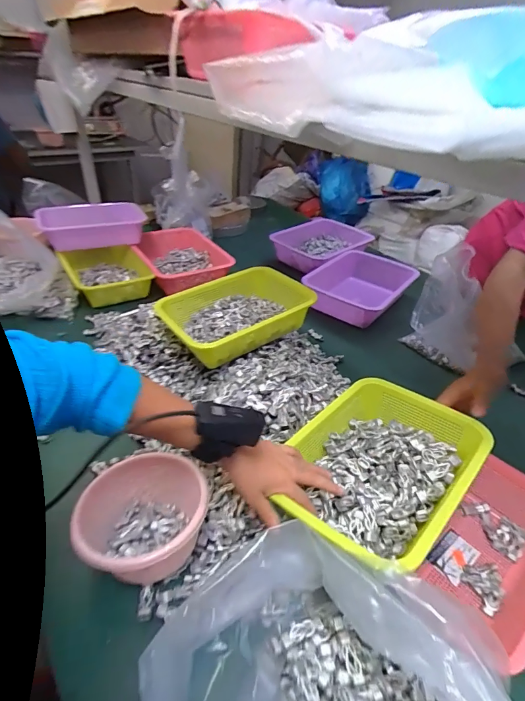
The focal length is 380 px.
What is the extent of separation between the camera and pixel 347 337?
96.9cm

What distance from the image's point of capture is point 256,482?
1.384 feet

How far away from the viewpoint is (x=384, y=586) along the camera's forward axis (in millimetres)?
334

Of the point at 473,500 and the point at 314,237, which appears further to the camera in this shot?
the point at 314,237

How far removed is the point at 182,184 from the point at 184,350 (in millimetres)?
639

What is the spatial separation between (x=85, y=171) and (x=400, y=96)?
1.898m

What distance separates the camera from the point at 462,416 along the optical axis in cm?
51.6

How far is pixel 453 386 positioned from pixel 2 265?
98.1 cm

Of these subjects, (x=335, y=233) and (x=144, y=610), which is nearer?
(x=144, y=610)

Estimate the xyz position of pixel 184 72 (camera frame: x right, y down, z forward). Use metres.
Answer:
(-0.151, -0.535, 0.740)

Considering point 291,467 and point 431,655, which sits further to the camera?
point 291,467

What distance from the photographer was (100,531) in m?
0.474

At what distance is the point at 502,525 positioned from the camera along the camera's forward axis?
1.761ft

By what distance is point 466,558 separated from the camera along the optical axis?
1.655 feet

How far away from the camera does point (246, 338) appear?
25.51 inches

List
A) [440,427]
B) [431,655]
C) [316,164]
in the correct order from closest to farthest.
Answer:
[431,655]
[440,427]
[316,164]

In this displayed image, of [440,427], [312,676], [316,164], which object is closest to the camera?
[312,676]

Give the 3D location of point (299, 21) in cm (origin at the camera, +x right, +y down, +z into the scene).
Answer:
(5.3, -47.8, 55.8)

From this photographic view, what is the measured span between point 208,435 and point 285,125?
37.3 cm

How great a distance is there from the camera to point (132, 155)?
2054mm

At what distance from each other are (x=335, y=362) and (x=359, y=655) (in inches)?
20.14

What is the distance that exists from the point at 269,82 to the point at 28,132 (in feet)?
6.555

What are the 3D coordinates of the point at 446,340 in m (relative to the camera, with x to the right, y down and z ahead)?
(0.415, -0.023, 0.863)
